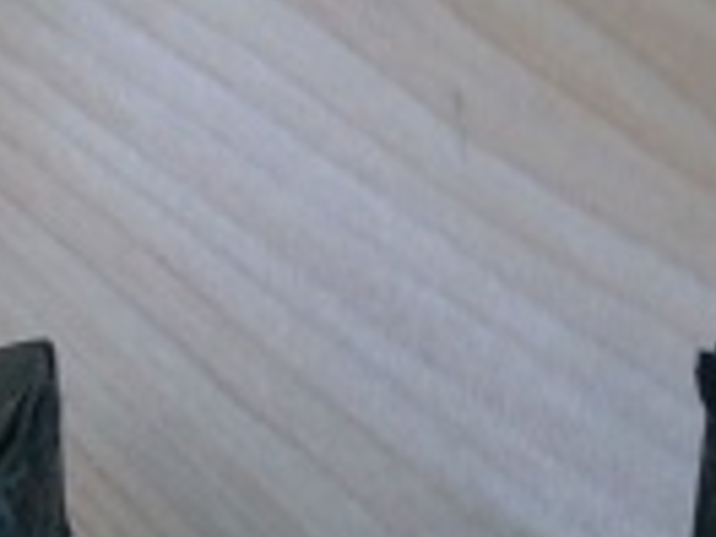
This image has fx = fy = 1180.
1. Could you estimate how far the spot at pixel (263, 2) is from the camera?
About 15.6 centimetres
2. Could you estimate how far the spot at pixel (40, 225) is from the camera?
About 13.7 centimetres
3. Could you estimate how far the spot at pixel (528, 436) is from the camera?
About 12.9 centimetres
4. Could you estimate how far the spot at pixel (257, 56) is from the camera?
About 15.2 centimetres
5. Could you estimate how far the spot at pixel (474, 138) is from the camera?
About 14.8 centimetres
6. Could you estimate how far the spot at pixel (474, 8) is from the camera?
About 15.8 centimetres
